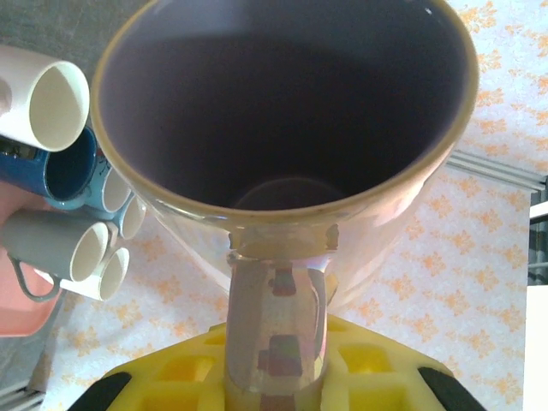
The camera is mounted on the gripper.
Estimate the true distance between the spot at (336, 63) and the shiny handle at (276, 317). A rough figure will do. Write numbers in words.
Nine centimetres
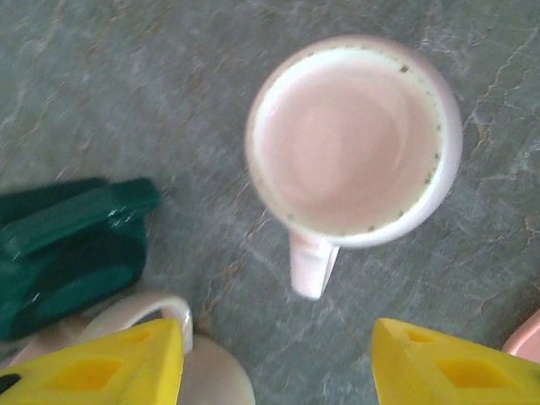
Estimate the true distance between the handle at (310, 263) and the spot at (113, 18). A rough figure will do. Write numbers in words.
Twenty centimetres
